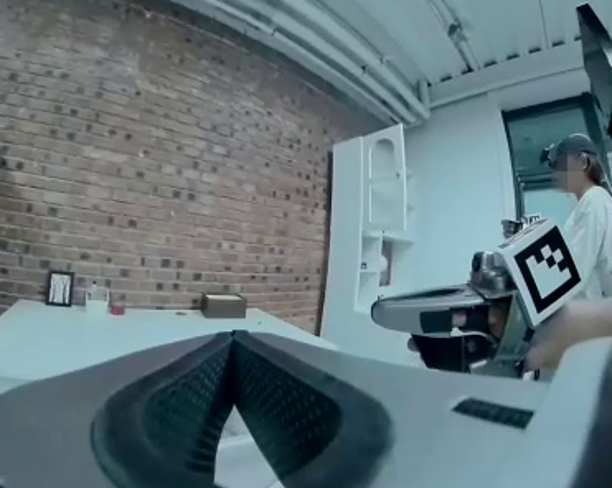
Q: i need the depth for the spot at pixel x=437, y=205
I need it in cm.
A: 236.0 centimeters
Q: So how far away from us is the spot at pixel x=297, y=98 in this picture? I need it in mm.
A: 1619 millimeters
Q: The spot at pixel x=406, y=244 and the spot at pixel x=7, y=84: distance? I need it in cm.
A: 309.1 centimeters
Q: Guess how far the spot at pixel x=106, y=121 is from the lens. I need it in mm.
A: 777 millimeters
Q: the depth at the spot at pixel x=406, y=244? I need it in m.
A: 2.503 meters
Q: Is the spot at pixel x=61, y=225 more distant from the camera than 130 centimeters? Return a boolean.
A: false
